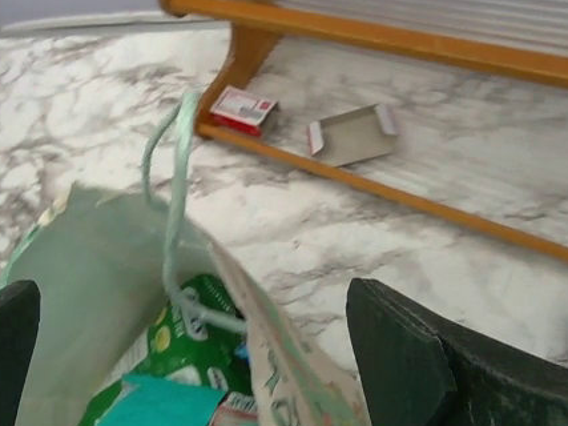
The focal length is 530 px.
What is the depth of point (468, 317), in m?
0.407
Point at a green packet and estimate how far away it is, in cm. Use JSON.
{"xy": [180, 348], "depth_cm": 32.3}
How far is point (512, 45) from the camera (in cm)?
33.7
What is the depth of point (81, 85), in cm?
71.6
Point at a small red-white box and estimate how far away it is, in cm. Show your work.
Location: (242, 111)
Endpoints: (235, 130), (248, 92)
Size in pixels = sqrt((248 - 235)**2 + (130 - 92)**2) = 40 px
True size ~ 4.5 cm
Distance = focal length * true size / size in pixels = 530 * 4.5 / 40 = 59.6 cm
